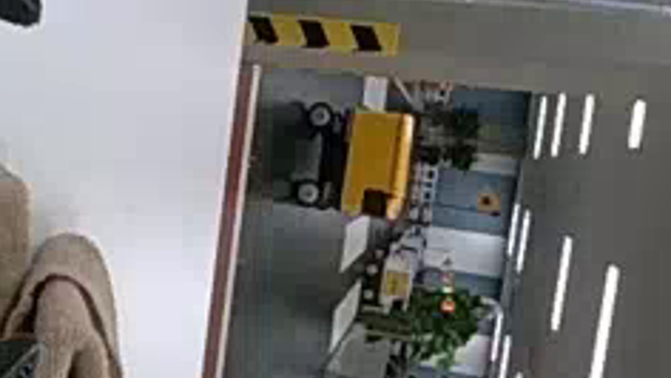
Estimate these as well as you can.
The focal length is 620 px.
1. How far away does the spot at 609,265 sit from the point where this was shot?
I'd estimate 642.0 cm.
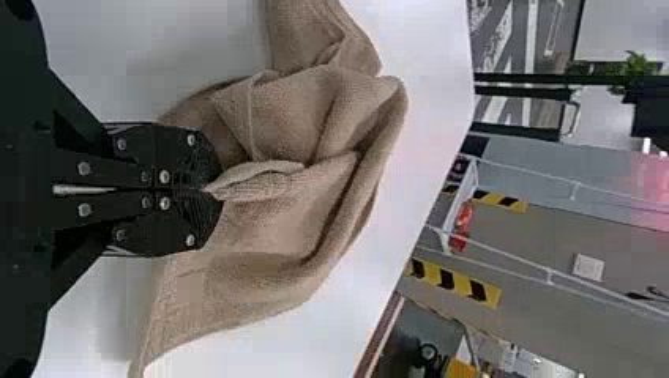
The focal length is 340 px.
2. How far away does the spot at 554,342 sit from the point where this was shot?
I'd estimate 195.9 cm.
